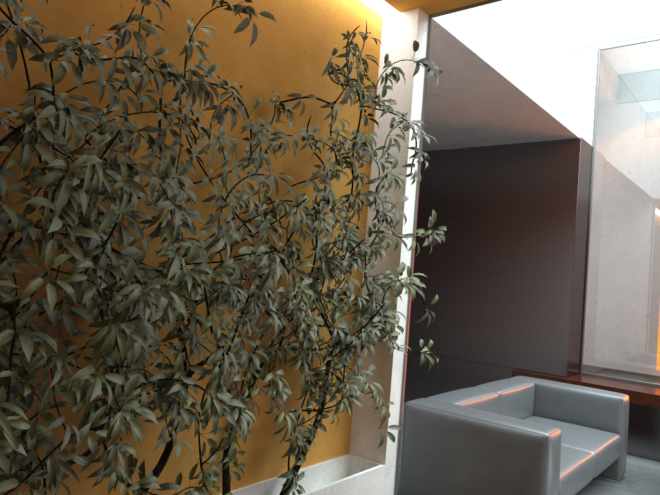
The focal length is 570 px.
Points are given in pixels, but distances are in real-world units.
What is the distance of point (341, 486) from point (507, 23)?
345cm

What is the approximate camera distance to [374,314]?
2.77 metres

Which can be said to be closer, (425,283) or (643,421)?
(643,421)

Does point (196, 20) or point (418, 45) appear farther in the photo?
point (418, 45)

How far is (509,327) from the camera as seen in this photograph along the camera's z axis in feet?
19.8

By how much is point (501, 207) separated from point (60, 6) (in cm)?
510

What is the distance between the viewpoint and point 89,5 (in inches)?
80.1

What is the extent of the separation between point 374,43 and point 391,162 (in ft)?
2.81

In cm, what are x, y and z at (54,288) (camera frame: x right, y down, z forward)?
(-71, 11, 147)

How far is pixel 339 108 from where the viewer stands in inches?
116

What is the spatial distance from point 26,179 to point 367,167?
6.78ft

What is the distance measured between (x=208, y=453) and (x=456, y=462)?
5.19ft

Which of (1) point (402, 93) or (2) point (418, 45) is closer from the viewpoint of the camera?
(2) point (418, 45)

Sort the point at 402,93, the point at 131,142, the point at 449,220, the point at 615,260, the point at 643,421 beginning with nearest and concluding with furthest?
the point at 131,142 < the point at 402,93 < the point at 643,421 < the point at 615,260 < the point at 449,220

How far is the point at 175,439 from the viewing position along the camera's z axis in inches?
76.4

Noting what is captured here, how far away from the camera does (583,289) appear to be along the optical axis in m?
6.01

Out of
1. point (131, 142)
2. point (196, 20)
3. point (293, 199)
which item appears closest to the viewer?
point (131, 142)

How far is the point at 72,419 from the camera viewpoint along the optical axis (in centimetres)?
203

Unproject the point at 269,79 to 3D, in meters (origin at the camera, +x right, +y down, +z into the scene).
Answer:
(-0.29, -0.80, 2.73)

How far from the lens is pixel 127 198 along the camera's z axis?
5.68ft

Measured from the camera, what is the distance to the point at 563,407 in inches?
185

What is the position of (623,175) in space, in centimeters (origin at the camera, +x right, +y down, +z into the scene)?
(304, -74, 591)

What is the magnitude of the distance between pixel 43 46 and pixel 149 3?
398 mm
